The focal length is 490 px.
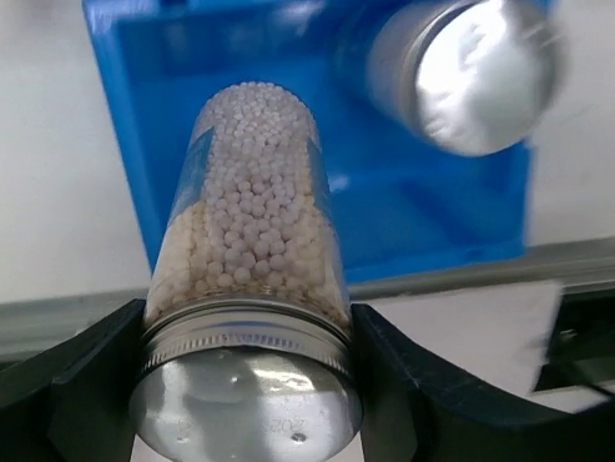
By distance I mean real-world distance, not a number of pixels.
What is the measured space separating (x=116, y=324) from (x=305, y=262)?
0.052 metres

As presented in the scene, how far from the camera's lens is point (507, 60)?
0.188m

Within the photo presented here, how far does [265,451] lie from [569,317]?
417mm

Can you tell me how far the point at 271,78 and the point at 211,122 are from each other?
5.34 inches

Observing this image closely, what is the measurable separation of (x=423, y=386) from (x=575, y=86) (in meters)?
0.356

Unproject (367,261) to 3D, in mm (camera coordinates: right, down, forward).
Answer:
(32, 17, 273)

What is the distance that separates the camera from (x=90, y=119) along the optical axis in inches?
12.35

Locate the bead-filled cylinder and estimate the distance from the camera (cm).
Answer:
(252, 229), 14.1 cm

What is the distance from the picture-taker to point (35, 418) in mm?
72

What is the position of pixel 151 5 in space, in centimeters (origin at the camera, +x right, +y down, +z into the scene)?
(-6.3, -9.1, 19.7)

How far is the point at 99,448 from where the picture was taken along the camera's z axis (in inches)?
3.87

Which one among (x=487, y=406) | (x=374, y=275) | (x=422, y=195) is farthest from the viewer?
(x=422, y=195)

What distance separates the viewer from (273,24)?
305 mm

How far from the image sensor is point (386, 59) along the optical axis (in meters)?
0.212

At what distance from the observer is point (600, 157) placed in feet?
1.301

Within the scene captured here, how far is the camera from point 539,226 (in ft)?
1.355

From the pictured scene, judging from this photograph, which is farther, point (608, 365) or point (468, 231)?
point (608, 365)

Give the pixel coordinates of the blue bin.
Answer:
(146, 104)

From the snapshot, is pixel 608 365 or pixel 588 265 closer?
pixel 588 265
